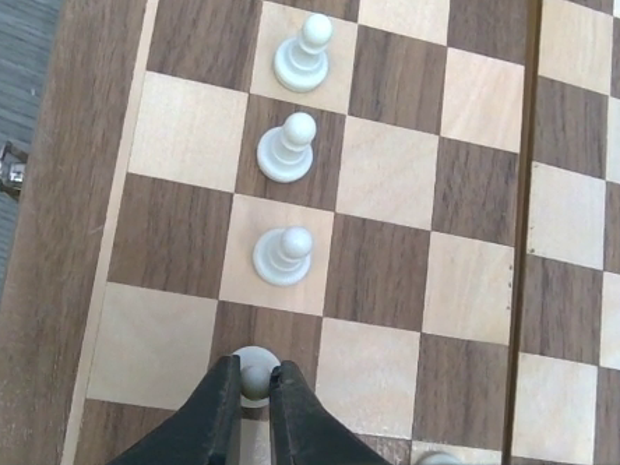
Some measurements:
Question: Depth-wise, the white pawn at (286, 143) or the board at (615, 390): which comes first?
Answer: white pawn

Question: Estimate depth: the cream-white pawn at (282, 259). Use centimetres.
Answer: 16

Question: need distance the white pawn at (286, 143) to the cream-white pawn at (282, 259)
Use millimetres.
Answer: 30

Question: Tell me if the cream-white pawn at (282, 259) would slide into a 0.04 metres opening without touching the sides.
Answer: yes

